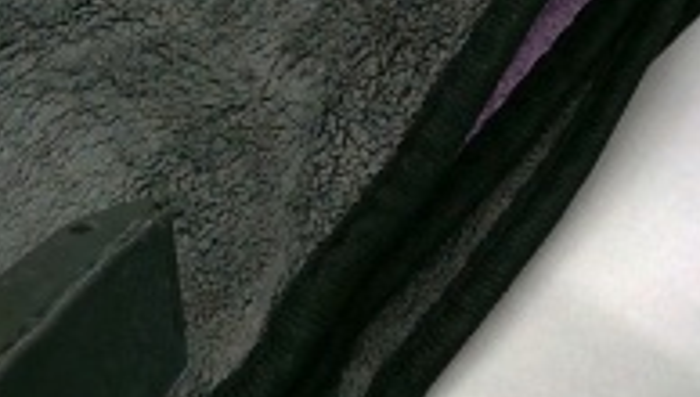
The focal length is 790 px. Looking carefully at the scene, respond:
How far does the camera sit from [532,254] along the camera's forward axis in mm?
144

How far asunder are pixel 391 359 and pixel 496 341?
19 millimetres

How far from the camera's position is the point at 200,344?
140 millimetres

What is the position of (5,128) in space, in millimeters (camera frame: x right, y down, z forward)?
(-74, -16, 182)

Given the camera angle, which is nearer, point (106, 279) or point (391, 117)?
point (106, 279)

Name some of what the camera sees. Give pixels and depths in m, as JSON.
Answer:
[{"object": "towel", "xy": [196, 48], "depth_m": 0.178}]

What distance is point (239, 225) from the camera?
148mm

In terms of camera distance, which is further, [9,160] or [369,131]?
[9,160]

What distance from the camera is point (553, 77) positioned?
14.9cm

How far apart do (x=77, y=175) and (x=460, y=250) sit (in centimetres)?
8.0

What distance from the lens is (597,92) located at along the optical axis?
151 millimetres

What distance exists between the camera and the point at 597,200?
0.147m

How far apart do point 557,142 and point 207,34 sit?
82 millimetres

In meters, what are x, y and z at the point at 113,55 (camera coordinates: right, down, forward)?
(-0.052, -0.032, 0.184)

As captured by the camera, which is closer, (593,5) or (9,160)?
(593,5)

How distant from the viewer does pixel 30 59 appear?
0.191 m

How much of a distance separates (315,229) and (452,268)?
0.026 meters

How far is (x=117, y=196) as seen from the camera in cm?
15.9
